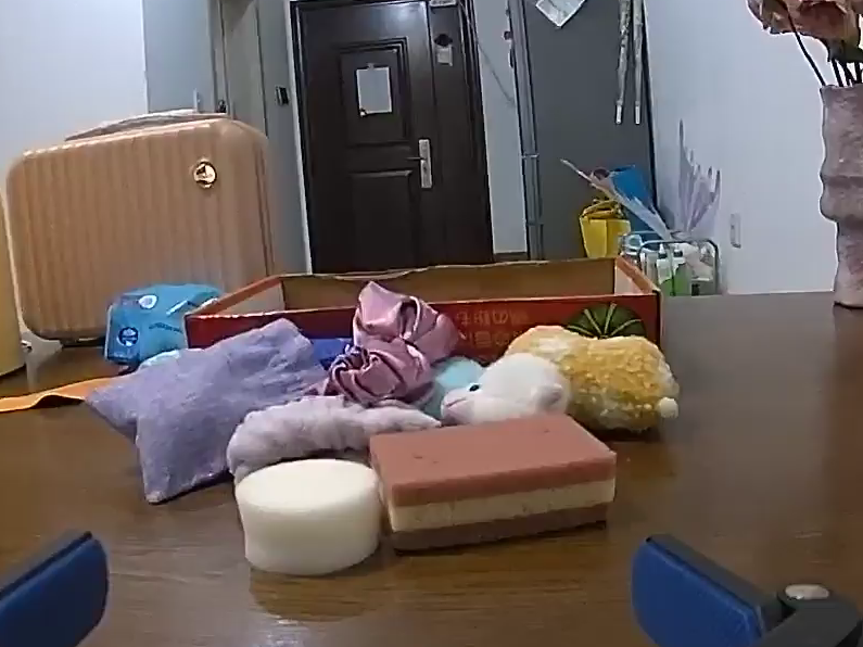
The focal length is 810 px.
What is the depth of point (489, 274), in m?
0.73
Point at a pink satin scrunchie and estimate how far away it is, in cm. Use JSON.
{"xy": [393, 344], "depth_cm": 45.4}
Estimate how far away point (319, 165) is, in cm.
525.1
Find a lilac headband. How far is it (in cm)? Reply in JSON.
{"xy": [312, 431], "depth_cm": 39.2}
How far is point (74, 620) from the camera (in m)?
0.12
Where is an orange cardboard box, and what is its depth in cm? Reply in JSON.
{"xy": [545, 312], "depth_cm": 50.2}
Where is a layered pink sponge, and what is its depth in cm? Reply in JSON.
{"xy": [496, 474], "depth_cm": 32.9}
